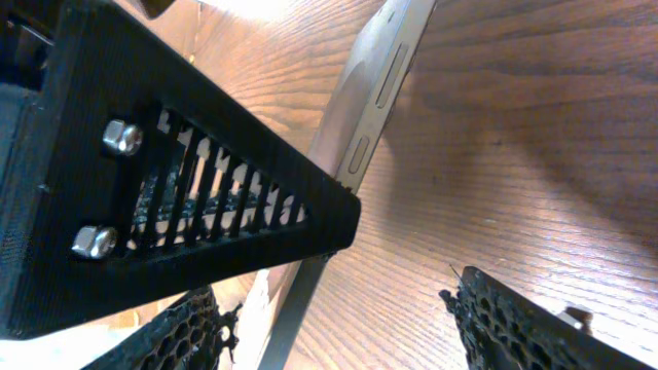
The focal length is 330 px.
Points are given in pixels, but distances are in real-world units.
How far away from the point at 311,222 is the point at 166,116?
42mm

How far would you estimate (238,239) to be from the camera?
0.257ft

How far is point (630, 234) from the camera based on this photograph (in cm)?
11.1

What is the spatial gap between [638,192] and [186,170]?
14.1cm

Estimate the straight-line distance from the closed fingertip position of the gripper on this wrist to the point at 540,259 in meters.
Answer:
0.09

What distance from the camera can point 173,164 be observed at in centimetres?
7.1

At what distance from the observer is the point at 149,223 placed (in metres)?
0.07

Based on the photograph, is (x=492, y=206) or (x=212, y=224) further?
(x=492, y=206)

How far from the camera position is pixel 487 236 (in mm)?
152

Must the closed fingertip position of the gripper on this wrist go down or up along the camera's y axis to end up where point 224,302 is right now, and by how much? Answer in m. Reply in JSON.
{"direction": "down", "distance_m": 0.117}

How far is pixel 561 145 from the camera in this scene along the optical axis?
0.13 metres

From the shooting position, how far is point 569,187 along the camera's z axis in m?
0.13

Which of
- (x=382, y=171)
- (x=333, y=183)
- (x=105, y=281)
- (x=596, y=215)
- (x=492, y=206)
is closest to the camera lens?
(x=105, y=281)

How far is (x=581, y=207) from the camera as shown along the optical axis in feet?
0.41

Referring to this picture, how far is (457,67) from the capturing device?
177 millimetres

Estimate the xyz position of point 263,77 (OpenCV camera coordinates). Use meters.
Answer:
(-0.077, -0.131, 0.413)

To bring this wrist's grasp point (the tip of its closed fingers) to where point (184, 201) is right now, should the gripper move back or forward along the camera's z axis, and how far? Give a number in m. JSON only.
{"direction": "back", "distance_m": 0.019}

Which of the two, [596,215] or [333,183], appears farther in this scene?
[596,215]

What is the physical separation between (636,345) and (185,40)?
0.94 meters

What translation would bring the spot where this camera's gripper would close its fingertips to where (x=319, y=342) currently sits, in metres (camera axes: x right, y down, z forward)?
(-0.005, 0.084, 0.154)

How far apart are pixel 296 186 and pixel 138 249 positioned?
38 millimetres

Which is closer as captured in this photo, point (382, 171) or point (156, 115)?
point (156, 115)

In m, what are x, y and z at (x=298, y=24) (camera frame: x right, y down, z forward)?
(-0.028, -0.166, 0.347)

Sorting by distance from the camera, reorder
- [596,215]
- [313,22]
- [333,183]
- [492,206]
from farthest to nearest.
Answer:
[313,22]
[492,206]
[596,215]
[333,183]

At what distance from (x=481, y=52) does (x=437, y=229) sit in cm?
9.2

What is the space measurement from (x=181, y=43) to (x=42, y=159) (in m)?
0.90

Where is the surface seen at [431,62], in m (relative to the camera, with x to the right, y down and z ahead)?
(0.061, -0.070, 0.193)
